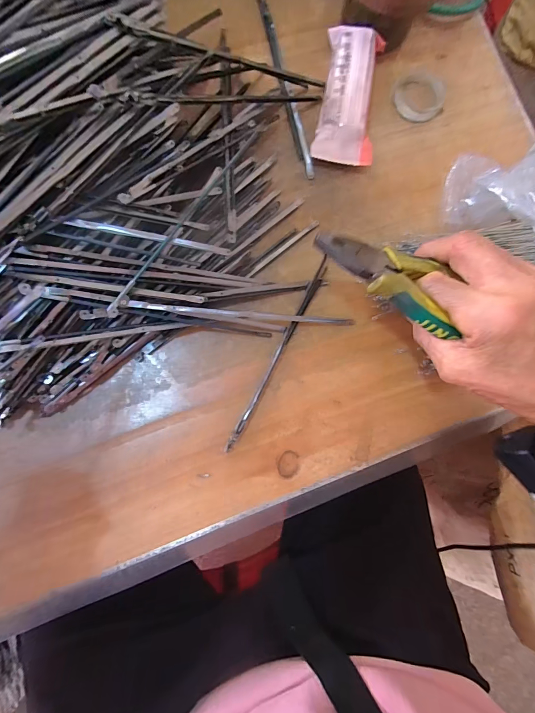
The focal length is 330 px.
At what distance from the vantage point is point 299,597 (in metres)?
0.319

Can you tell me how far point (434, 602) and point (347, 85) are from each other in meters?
0.484

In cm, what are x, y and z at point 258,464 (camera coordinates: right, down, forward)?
(-0.7, 8.5, 25.8)

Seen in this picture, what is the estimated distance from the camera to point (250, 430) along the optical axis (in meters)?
0.260

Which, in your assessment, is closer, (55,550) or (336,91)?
(55,550)

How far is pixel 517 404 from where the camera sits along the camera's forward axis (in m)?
0.197

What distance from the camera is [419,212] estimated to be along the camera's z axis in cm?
30.1

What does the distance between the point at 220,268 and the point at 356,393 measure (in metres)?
0.151

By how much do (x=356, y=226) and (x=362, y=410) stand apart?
162 mm

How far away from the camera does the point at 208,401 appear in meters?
0.264

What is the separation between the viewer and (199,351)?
266 millimetres

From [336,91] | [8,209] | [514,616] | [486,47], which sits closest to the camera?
[8,209]

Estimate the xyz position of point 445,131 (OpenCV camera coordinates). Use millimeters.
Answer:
(170, -216, 315)

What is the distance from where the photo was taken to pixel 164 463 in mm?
251

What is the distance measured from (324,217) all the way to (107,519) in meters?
0.300

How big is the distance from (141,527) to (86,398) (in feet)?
0.345

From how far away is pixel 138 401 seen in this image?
0.252 m

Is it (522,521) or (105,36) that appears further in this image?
(522,521)

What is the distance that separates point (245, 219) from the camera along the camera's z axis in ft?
0.909

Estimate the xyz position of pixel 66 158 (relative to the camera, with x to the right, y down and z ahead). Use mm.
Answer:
(-127, -125, 208)

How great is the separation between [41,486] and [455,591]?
3.440ft

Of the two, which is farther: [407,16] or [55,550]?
[407,16]

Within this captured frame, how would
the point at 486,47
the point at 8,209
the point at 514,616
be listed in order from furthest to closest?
1. the point at 514,616
2. the point at 486,47
3. the point at 8,209
